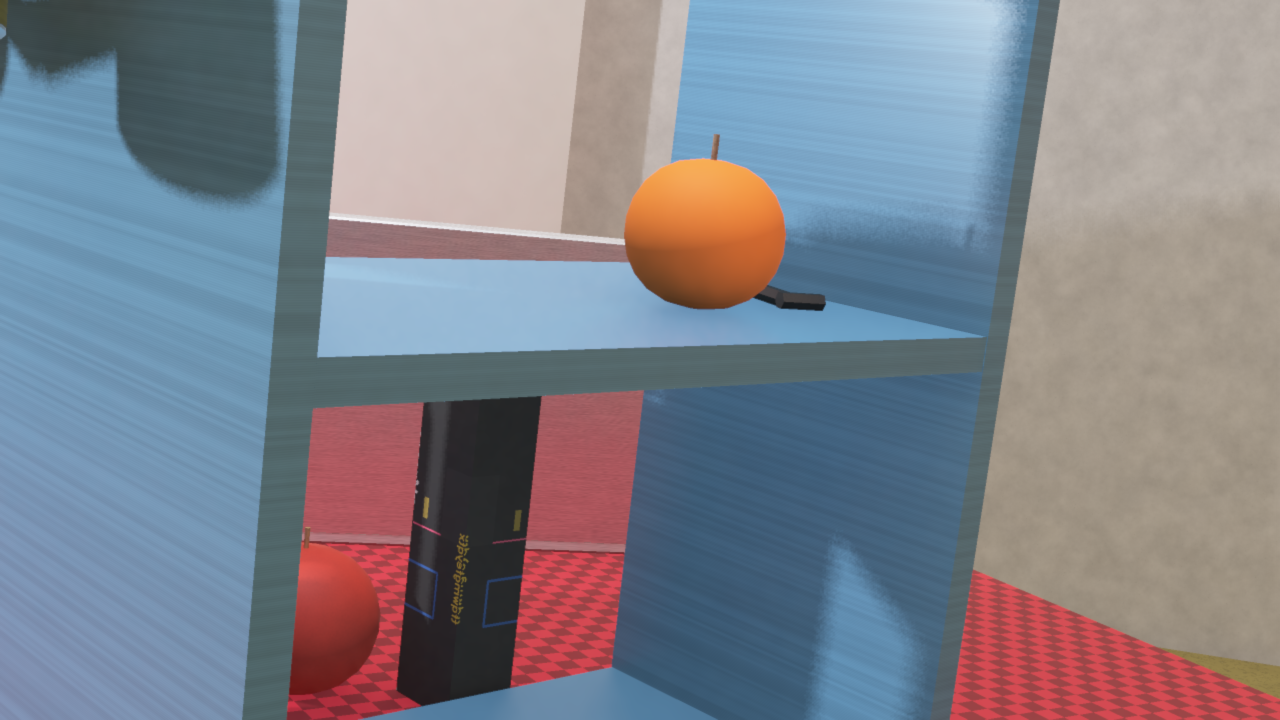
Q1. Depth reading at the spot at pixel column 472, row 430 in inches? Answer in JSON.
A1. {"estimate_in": 30}

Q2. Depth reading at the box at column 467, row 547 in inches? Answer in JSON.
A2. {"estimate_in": 30}

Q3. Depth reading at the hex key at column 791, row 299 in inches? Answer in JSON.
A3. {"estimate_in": 27}

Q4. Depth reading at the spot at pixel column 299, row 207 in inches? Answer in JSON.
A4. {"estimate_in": 17}

